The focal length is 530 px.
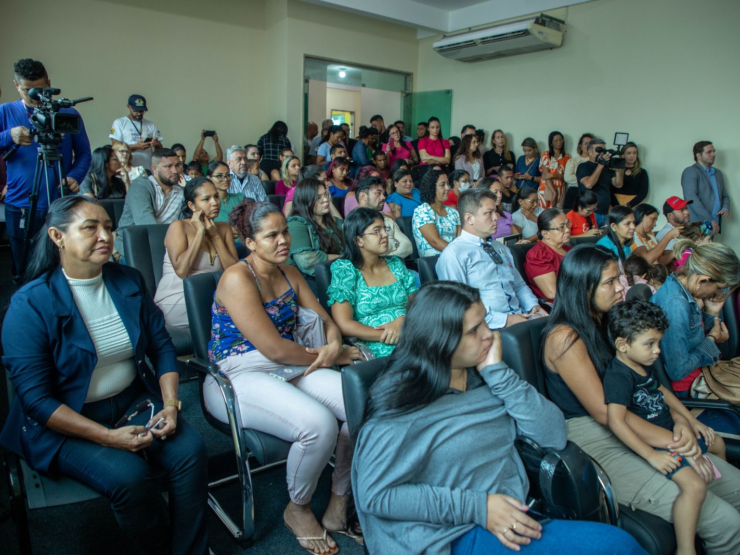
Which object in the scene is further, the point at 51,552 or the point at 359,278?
the point at 359,278

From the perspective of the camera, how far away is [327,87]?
909 cm

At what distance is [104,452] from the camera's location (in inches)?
59.3

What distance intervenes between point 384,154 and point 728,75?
4139mm

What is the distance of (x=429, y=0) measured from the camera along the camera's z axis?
811 cm

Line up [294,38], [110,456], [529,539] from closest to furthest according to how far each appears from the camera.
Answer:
[529,539] < [110,456] < [294,38]

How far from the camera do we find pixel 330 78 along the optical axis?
9218mm

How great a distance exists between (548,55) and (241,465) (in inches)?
303

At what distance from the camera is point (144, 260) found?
2828mm

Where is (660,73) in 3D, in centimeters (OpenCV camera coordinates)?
(363, -255, 661)

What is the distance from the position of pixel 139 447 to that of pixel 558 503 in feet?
3.78

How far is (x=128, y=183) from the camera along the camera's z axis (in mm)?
4784

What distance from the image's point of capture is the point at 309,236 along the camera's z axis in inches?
130

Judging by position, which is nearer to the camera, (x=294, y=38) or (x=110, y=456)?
(x=110, y=456)

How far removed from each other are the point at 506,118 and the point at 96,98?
19.1 feet

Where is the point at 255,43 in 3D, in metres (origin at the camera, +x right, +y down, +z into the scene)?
(-1.76, -3.60, 8.23)

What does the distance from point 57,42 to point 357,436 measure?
7.27 meters

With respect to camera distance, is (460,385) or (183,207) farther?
(183,207)

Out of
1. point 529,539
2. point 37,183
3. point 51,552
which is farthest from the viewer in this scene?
point 37,183

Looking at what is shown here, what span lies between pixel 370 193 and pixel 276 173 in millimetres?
3159

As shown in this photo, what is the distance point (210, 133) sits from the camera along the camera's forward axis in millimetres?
7120

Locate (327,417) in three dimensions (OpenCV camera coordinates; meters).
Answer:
(-0.14, 0.46, 1.74)

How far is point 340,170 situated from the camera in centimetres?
508
